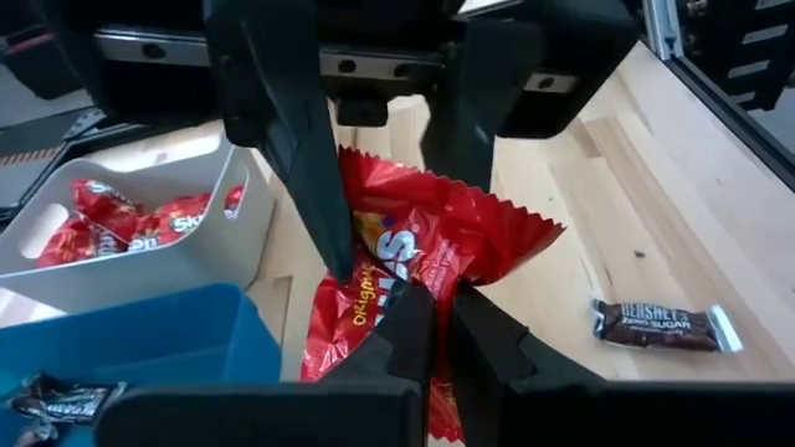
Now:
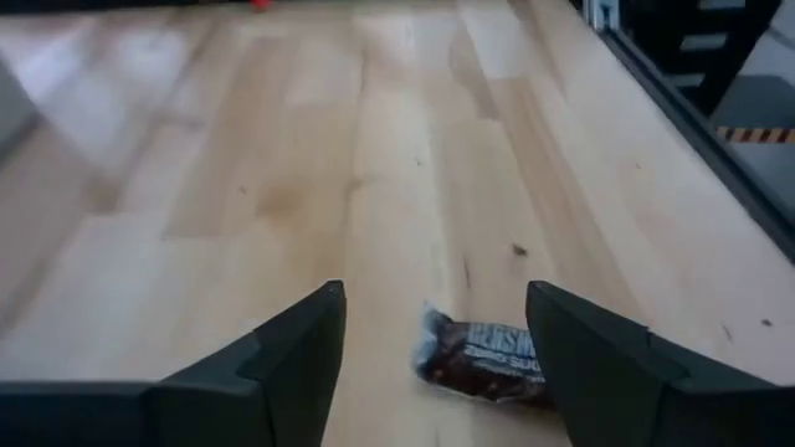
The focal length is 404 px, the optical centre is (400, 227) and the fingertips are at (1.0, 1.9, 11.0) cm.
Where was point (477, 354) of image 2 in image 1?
[630, 322]
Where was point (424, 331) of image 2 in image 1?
[594, 311]
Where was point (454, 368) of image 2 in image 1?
[618, 331]
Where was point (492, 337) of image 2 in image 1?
[637, 311]
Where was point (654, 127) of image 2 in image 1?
[724, 144]
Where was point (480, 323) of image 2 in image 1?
[627, 303]
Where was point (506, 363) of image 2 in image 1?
[649, 325]
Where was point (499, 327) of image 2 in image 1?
[640, 304]
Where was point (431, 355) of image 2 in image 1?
[603, 325]
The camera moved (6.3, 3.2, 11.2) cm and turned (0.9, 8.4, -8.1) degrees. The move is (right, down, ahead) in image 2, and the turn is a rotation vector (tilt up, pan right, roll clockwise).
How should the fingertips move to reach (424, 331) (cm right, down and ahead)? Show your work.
In image 1: (594, 311)
Lens distortion: small
Corrected for the turn = (594, 311) rotated by (-0.9, -8.4, 8.1) degrees = (513, 334)
Parallax in x = 513 − 424 = 89 px
Pixels from centre = 513 − 400 = 113 px
Depth = (focal length × move right − pixels from centre × move ahead) ÷ parallax = (404 × 6.3 − 113 × 11.2) ÷ 89 = (2545.2 − 1265.6) ÷ 89 = 1279.6 ÷ 89 = 14.4 cm
Right of the camera = (x − centre x) × depth ÷ focal length = (424 − 400) × 14.4 ÷ 404 = 0.9 cm
Down from the camera = (y − centre y) × depth ÷ focal length = (331 − 227) × 14.4 ÷ 404 = 3.7 cm
Offset = (right, down, depth) − fingertips = (0.9, 3.7, 14.4) − (1.0, 1.9, 11.0) = (-0.1, 1.8, 3.4) cm
Would the fingertips close on that exact spot? no
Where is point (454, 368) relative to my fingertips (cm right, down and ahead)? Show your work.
In image 1: (618, 331)
Lens distortion: small
Corrected for the turn = (618, 331) rotated by (-0.9, -8.4, 8.1) degrees = (532, 355)
Parallax in x = 532 − 454 = 78 px
Pixels from centre = 532 − 400 = 132 px
Depth = (focal length × move right − pixels from centre × move ahead) ÷ parallax = (404 × 6.3 − 132 × 11.2) ÷ 78 = (2545.2 − 1478.4) ÷ 78 = 1066.8 ÷ 78 = 13.7 cm
Right of the camera = (x − centre x) × depth ÷ focal length = (454 − 400) × 13.7 ÷ 404 = 1.8 cm
Down from the camera = (y − centre y) × depth ÷ focal length = (368 − 227) × 13.7 ÷ 404 = 4.8 cm
Offset = (right, down, depth) − fingertips = (1.8, 4.8, 13.7) − (1.0, 1.9, 11.0) = (0.8, 2.9, 2.7) cm
Would the fingertips close on that exact spot? no
